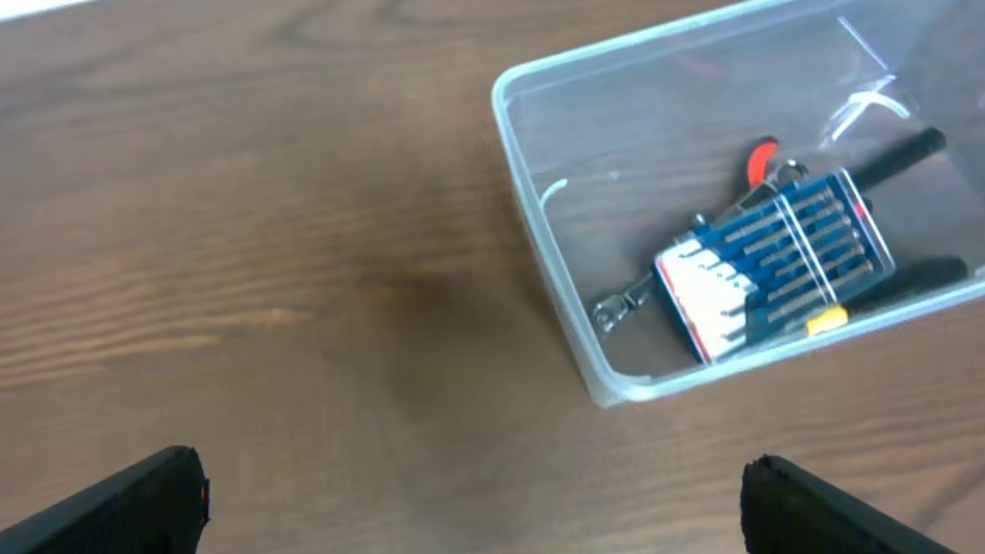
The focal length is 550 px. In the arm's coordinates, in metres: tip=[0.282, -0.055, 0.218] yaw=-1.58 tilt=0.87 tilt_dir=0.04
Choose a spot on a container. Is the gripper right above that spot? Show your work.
Container: pixel (831, 66)
Going straight down, the gripper lands at: (497, 513)
Gap right in the picture ≈ 0.244 m
Gap up in the picture ≈ 0.298 m
Picture right, in the arm's axes = (cos(yaw), sin(yaw)) = (cos(-1.58), sin(-1.58)) = (-0.009, -1.000)
Picture up, in the arm's axes = (-sin(yaw), cos(yaw)) = (1.000, -0.009)
Move = gap right × picture right + gap up × picture up = 0.244 × (-0.009, -1.000) + 0.298 × (1.000, -0.009) = (0.296, -0.247) m
Goal = tip + move = (0.282, -0.055) + (0.296, -0.247) = (0.578, -0.302) m
Length of the move = √(0.296² + (-0.247)²) = 0.386 m
Lined up (within 0.02 m)? 0.386 ≥ 0.02, so no
